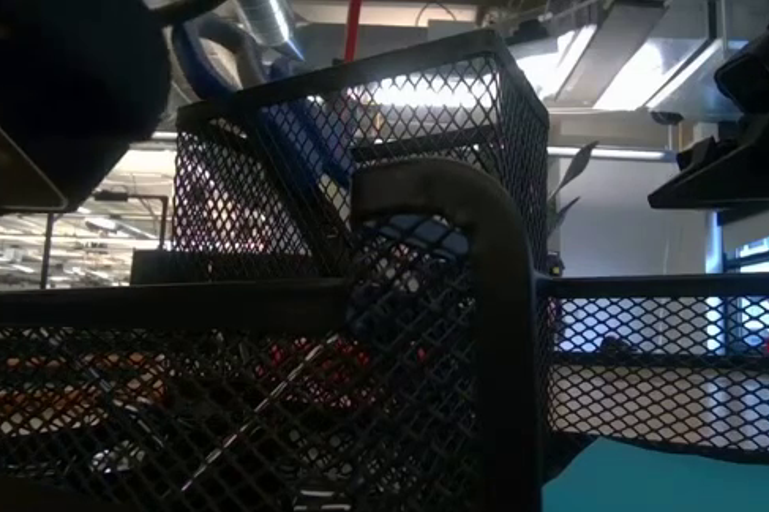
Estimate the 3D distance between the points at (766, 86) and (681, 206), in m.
0.098
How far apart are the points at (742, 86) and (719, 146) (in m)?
0.045
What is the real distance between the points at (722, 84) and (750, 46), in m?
0.037
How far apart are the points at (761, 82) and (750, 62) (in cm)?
1.7
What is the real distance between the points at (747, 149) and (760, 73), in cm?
6.7
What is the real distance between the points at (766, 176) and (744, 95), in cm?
8.1
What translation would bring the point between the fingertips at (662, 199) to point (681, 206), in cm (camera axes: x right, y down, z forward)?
2.4, 0.2, 1.9
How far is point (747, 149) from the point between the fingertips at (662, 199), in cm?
6.0
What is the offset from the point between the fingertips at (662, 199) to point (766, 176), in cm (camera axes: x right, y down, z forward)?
5.7, -1.1, -2.8
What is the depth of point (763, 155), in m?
0.347
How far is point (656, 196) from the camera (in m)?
0.392
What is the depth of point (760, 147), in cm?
34.0
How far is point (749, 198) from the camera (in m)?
0.345
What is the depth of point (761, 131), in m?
0.337
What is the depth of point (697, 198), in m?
0.352
